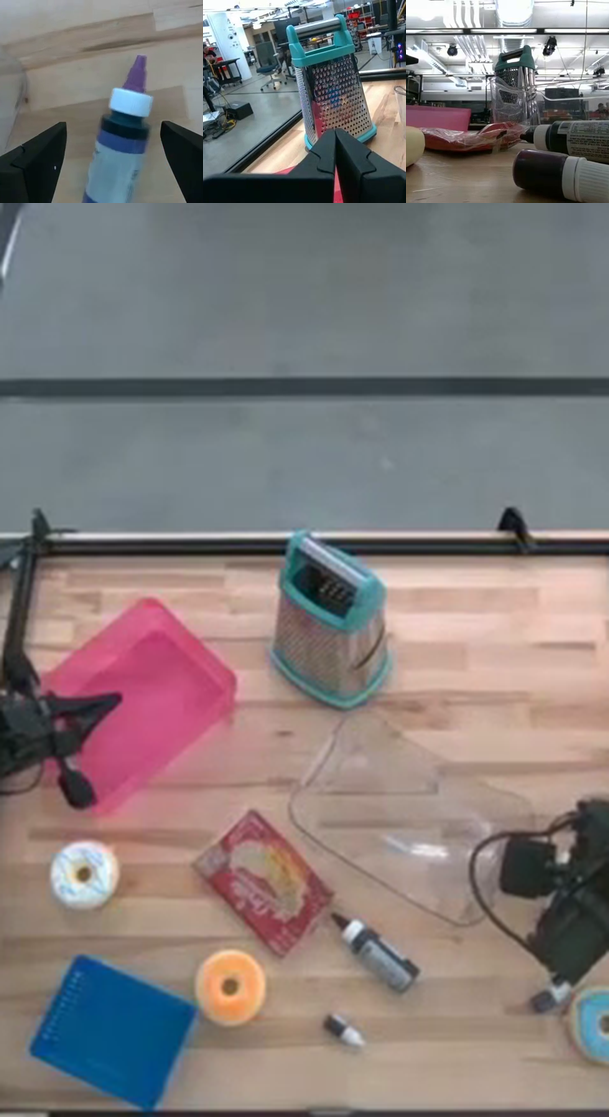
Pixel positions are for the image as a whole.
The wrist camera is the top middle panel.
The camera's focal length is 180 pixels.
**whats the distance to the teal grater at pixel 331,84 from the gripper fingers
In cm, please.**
approx 22.3 centimeters

